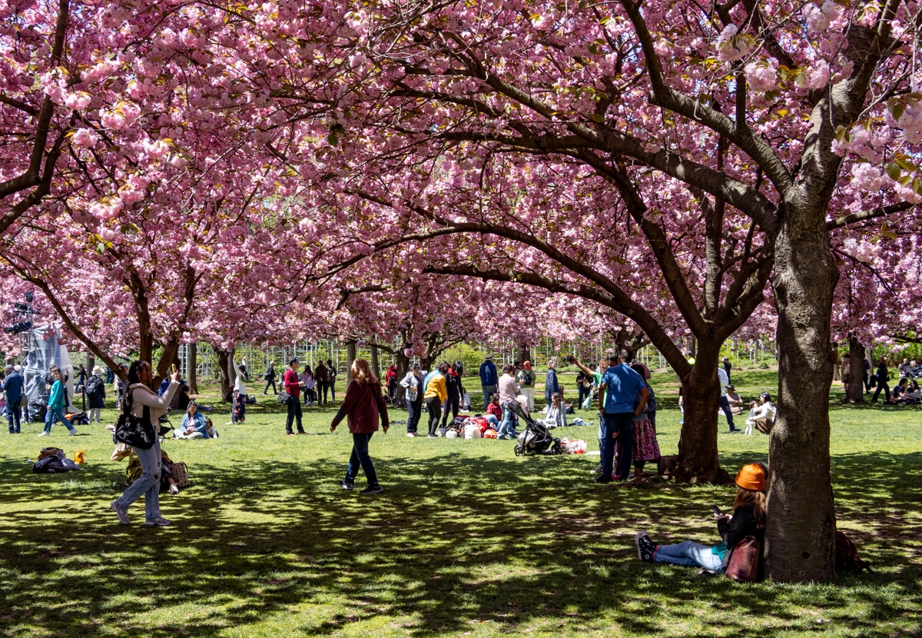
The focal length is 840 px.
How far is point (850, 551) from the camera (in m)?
6.391
